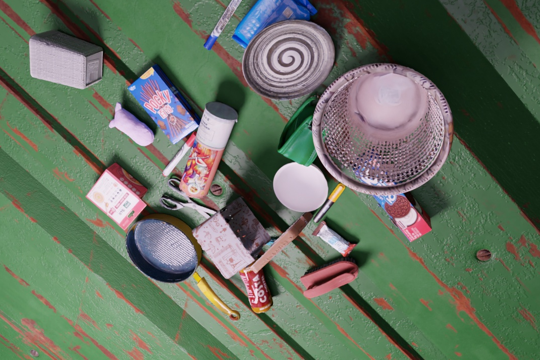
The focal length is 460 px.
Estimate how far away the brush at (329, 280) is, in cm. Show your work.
Edges: (303, 286), (357, 265)
Physical size across the view: about 13.7 cm
Apparent size = sqrt((357 - 303)^2 + (286 - 265)^2) = 58 px
Depth = focal length * physical size / apparent size = 460 * 13.7 / 58 = 108.7 cm
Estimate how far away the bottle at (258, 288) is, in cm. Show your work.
Edges: (244, 269), (259, 313)
Physical size across the view: about 11.5 cm
Apparent size = sqrt((259 - 244)^2 + (313 - 269)^2) = 46 px
Depth = focal length * physical size / apparent size = 460 * 11.5 / 46 = 115.0 cm
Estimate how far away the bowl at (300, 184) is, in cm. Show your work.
Edges: (272, 187), (328, 187)
Physical size across the view: about 11.9 cm
Apparent size = 328 - 272 = 56 px
Depth = focal length * physical size / apparent size = 460 * 11.9 / 56 = 97.8 cm
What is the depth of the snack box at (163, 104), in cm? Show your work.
Edges: (141, 75), (189, 134)
Physical size across the view: about 16.5 cm
Apparent size = sqrt((189 - 141)^2 + (134 - 75)^2) = 76 px
Depth = focal length * physical size / apparent size = 460 * 16.5 / 76 = 99.9 cm
